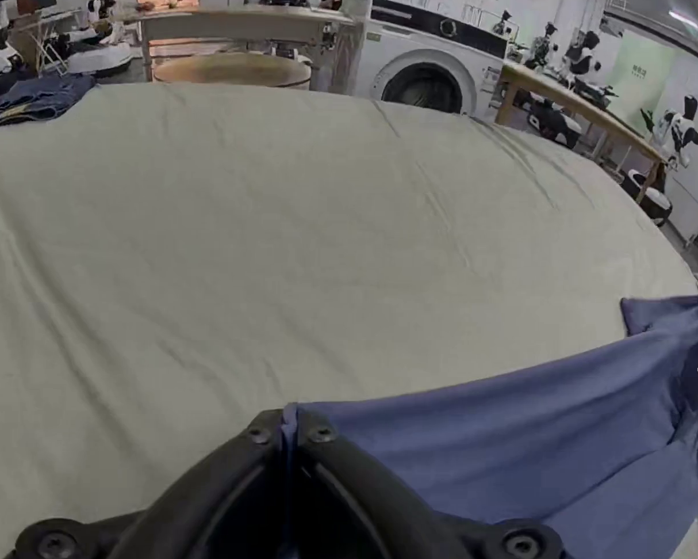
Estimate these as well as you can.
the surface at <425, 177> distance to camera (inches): 19.3
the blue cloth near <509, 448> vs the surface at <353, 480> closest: surface at <353, 480>
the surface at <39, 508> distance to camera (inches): 4.1
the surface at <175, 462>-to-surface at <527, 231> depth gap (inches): 11.7
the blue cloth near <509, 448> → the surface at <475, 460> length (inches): 1.1
